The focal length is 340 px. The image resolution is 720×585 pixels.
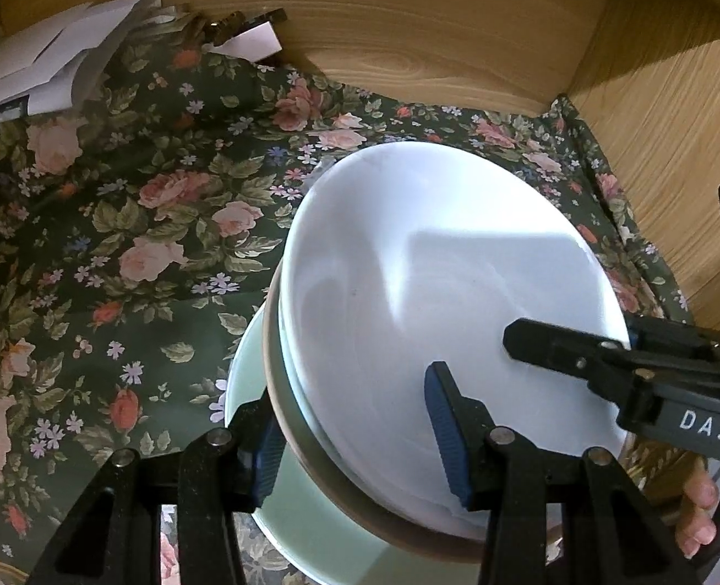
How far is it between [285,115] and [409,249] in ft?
0.77

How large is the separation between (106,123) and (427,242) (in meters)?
0.26

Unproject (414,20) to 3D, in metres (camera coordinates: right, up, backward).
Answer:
(0.062, 0.312, -0.292)

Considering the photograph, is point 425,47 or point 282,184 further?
point 425,47

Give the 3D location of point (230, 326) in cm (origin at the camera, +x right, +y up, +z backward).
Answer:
(-7.1, -1.9, -17.6)

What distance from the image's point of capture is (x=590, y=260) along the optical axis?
5.23 inches

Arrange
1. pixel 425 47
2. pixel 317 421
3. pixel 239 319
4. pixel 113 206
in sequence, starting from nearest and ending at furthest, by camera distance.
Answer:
pixel 317 421 → pixel 239 319 → pixel 113 206 → pixel 425 47

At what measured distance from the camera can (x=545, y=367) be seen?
12.2 cm

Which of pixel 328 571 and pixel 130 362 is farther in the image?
pixel 130 362

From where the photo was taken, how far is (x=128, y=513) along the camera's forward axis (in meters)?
0.05

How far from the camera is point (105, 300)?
168mm

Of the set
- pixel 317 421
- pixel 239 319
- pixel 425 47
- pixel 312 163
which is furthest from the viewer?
pixel 425 47

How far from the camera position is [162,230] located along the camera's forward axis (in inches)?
8.17

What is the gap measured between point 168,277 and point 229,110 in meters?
0.16

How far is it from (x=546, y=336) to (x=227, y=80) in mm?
285

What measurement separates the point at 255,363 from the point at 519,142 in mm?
449

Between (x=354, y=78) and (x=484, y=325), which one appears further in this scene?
(x=354, y=78)

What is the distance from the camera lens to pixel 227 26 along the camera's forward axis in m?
0.21

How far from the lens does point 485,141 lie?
0.38 meters

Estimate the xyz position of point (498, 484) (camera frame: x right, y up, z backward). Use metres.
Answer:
(0.032, -0.044, -0.064)

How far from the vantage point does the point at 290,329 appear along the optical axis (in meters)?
0.08

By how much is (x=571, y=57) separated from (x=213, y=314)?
551 millimetres

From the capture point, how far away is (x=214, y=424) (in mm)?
145
